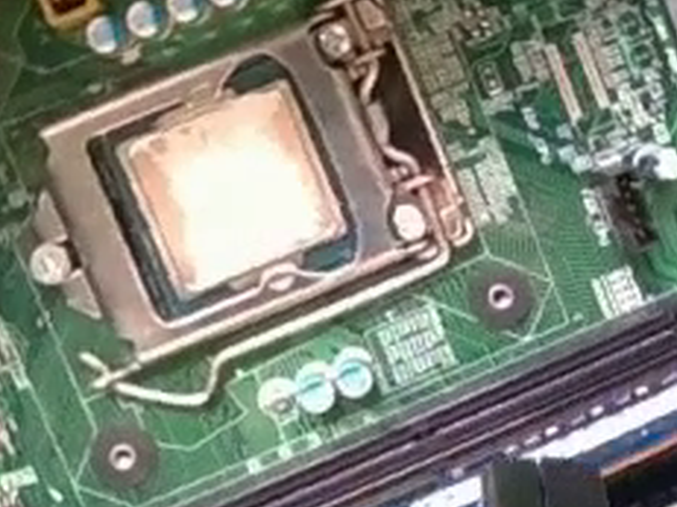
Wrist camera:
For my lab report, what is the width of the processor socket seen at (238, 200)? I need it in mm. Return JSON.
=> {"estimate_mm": 69}
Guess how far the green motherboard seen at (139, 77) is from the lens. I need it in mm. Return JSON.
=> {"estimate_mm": 208}
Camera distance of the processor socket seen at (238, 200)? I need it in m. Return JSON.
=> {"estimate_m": 0.207}
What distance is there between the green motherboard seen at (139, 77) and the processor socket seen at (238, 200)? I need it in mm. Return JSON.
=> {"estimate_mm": 29}
